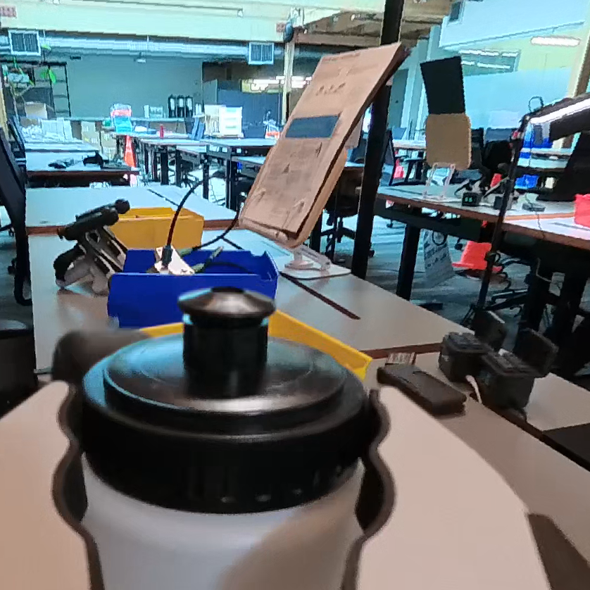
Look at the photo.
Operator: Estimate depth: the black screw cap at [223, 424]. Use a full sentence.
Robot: The camera depth at the black screw cap at [223, 424] is 10.8 centimeters.
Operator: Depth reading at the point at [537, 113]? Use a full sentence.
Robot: Looking through the camera, the point at [537, 113] is about 235.0 centimeters away.
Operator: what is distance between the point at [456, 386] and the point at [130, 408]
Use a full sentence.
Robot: From the point at [456, 386] to the point at [130, 408] it is 79.9 centimeters.
